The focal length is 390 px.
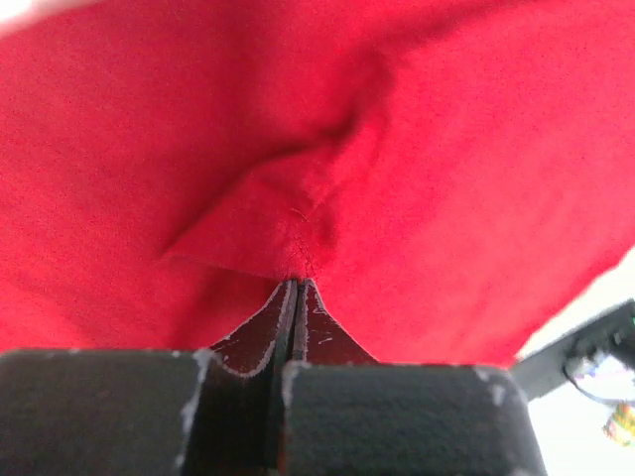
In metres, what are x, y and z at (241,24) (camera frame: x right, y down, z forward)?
(-0.025, -0.072, 0.129)

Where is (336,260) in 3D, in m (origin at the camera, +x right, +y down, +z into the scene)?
(0.011, 0.011, 0.207)

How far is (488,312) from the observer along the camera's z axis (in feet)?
1.076

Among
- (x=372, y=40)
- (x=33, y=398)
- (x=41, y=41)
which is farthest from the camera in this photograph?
(x=372, y=40)

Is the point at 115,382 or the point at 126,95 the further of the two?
the point at 126,95

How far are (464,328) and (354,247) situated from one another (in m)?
0.165

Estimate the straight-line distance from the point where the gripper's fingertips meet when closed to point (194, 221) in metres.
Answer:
0.052

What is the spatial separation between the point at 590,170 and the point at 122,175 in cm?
31.4

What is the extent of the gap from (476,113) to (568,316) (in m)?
0.324

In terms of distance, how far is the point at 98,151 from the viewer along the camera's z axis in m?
0.130

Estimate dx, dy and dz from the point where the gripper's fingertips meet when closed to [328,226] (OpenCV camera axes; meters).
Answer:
(0.012, -0.025, 0.042)

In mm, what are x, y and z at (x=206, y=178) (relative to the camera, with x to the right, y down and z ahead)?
(-43, -25, 153)

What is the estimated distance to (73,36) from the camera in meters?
0.111

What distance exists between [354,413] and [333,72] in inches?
5.86

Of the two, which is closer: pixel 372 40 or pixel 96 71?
pixel 96 71

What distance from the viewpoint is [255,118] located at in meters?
0.149

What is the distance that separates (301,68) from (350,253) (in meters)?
0.100

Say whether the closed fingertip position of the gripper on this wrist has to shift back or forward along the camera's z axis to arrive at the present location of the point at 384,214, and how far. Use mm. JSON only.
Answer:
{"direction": "forward", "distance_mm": 59}

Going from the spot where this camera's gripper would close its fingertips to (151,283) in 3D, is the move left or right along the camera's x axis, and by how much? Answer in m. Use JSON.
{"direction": "left", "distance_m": 0.064}

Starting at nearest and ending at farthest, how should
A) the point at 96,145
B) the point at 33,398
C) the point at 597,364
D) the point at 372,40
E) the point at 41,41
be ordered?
the point at 33,398, the point at 41,41, the point at 96,145, the point at 372,40, the point at 597,364

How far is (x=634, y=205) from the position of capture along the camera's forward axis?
35.0 cm

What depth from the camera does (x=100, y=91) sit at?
0.398ft

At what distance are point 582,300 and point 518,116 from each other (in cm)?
29.8

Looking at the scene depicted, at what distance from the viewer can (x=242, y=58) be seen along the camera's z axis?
135mm

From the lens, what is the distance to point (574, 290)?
0.385 m

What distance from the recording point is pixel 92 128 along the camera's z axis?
0.412 ft

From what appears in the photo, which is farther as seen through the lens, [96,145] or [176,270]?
[176,270]
